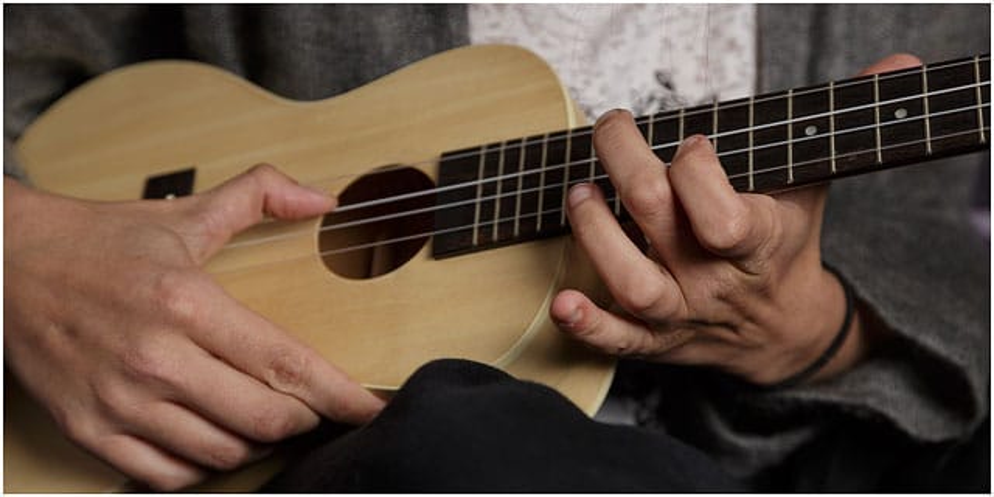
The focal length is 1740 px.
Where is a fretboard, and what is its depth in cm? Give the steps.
Location: (740, 140)
Opposite edges: (437, 205), (987, 98)
Apparent span = √((987 − 437)² + (205 − 98)²) = 560 px
True span ≈ 26.3 cm
Depth = focal length × true span / apparent span = 1740 × 26.3 / 560 = 81.7 cm
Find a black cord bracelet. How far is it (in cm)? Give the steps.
Location: (834, 340)
Opposite edges: (789, 387), (851, 286)
Apparent span = √((851 − 789)² + (387 − 286)²) = 119 px
True span ≈ 6.4 cm
Depth = focal length × true span / apparent span = 1740 × 6.4 / 119 = 93.6 cm
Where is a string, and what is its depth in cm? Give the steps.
Location: (553, 213)
Opposite edges: (236, 269), (988, 126)
Apparent span = √((988 − 236)² + (269 − 126)²) = 765 px
True span ≈ 38.7 cm
Depth = focal length × true span / apparent span = 1740 × 38.7 / 765 = 88.0 cm
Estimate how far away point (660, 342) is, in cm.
84.9
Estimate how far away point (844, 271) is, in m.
0.945
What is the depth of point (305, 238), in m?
0.925
